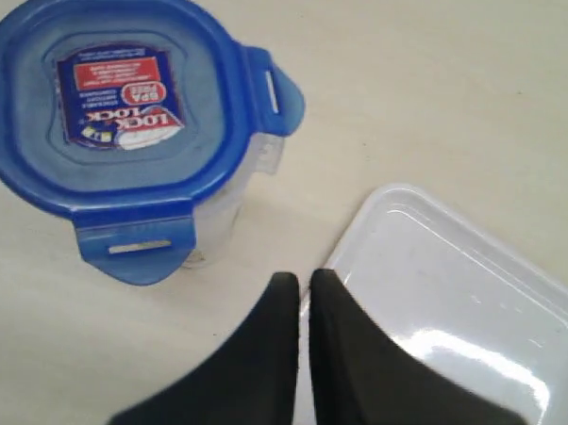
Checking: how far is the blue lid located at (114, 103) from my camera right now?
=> 14.3 cm
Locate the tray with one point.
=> (478, 300)
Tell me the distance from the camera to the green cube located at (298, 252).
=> not visible
